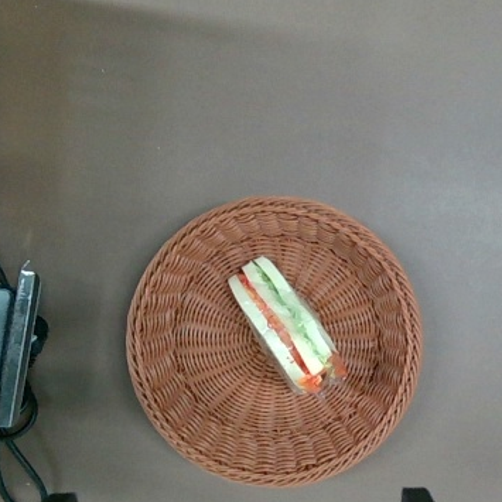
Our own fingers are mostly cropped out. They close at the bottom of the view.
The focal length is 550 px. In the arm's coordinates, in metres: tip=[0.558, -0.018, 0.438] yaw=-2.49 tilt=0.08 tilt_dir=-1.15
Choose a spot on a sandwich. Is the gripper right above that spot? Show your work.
Sandwich: at (283, 323)
Going straight down, the gripper lands at: (294, 338)
Gap right in the picture ≈ -0.010 m
Gap up in the picture ≈ 0.011 m
Picture right, in the arm's axes = (cos(yaw), sin(yaw)) = (cos(-2.49), sin(-2.49)) = (-0.795, -0.606)
Picture up, in the arm's axes = (-sin(yaw), cos(yaw)) = (0.606, -0.795)
Move = gap right × picture right + gap up × picture up = -0.010 × (-0.795, -0.606) + 0.011 × (0.606, -0.795) = (0.015, -0.003) m
Target = tip + move = (0.558, -0.018) + (0.015, -0.003) = (0.573, -0.021) m
Distance to move = √(0.015² + (-0.003)²) = 0.015 m
Lined up (within 0.02 m)? 0.015 < 0.02, so yes
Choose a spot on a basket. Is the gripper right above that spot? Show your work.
Basket: at (178, 420)
Going straight down, the gripper lands at: (294, 338)
Gap right in the picture ≈ -0.122 m
Gap up in the picture ≈ -0.094 m
Picture right, in the arm's axes = (cos(yaw), sin(yaw)) = (cos(-2.49), sin(-2.49)) = (-0.795, -0.606)
Picture up, in the arm's axes = (-sin(yaw), cos(yaw)) = (0.606, -0.795)
Move = gap right × picture right + gap up × picture up = -0.122 × (-0.795, -0.606) + (-0.094) × (0.606, -0.795) = (0.040, 0.149) m
Target = tip + move = (0.558, -0.018) + (0.040, 0.149) = (0.598, 0.131) m
Distance to move = √(0.040² + 0.149²) = 0.154 m
Lined up (within 0.02 m)? 0.154 ≥ 0.02, so no
